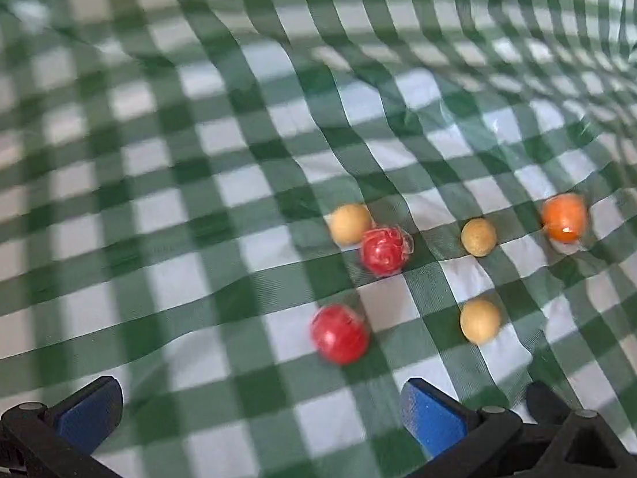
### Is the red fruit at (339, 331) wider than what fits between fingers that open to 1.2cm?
Yep.

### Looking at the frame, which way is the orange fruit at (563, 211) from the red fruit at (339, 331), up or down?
Up.

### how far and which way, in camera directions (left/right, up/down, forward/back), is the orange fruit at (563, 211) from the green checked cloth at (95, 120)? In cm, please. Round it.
Right 37cm, down 8cm, back 5cm.

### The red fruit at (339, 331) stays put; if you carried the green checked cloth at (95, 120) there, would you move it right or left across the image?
Right.

